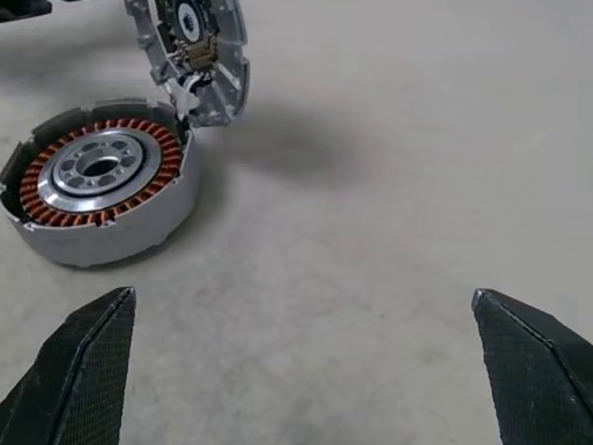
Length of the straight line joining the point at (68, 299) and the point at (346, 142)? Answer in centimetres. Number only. 13.4
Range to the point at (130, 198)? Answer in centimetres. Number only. 20.0
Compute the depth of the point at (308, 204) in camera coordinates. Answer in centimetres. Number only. 21.9
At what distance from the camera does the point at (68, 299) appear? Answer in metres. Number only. 0.192
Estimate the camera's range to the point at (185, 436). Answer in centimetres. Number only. 15.8
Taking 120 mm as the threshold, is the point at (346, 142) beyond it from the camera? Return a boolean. True
